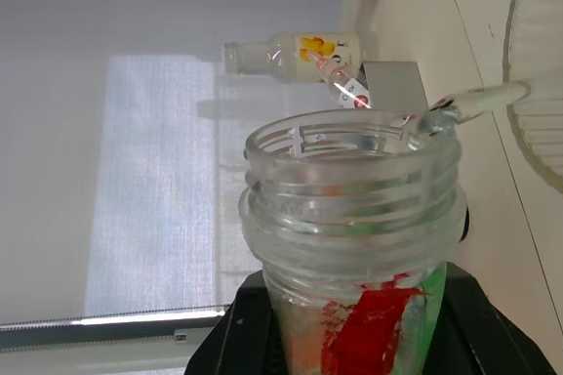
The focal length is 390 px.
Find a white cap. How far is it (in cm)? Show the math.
Location: (248, 58)
Edges: (223, 58), (268, 58)
Apparent size = 268 - 223 = 45 px
Physical size ≈ 5.8 cm
Depth = focal length * physical size / apparent size = 390 * 5.8 / 45 = 50.3 cm
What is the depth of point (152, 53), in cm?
78.4
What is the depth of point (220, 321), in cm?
6.8
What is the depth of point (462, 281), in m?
0.072
